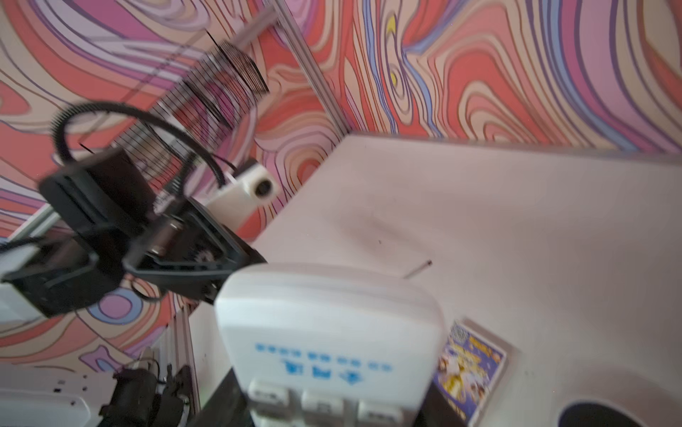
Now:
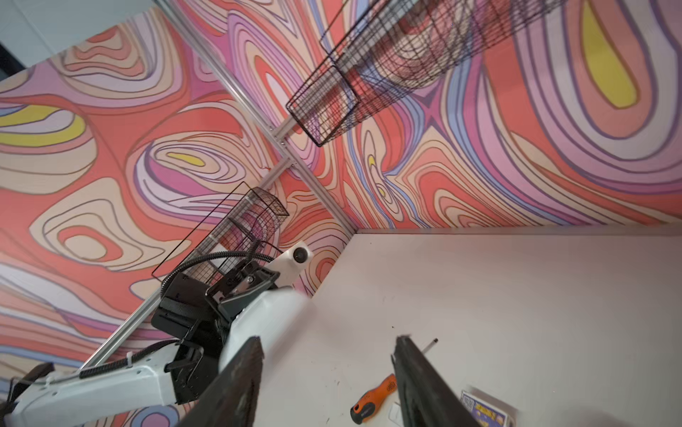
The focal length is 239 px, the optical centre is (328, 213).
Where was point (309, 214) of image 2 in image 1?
[294, 101]
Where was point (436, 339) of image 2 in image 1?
[430, 262]
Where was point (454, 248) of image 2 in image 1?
[472, 163]
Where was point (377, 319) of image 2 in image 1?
[363, 231]
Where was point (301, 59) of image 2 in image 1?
out of view
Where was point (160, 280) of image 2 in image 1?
[93, 153]
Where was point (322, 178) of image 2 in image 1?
[317, 50]
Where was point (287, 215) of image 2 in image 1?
[267, 92]
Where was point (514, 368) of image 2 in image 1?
[524, 306]
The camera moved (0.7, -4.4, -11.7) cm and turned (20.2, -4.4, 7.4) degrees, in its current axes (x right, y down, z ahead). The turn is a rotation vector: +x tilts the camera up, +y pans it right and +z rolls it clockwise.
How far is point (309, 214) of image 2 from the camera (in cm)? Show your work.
Same point in image 1: (294, 101)
Lens distortion: small, but non-square pixels can throw off triangulation
Depth ~ 92.2 cm
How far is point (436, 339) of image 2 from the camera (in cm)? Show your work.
Same point in image 1: (430, 262)
Lens distortion: small, but non-square pixels can throw off triangulation
Depth ~ 43.5 cm
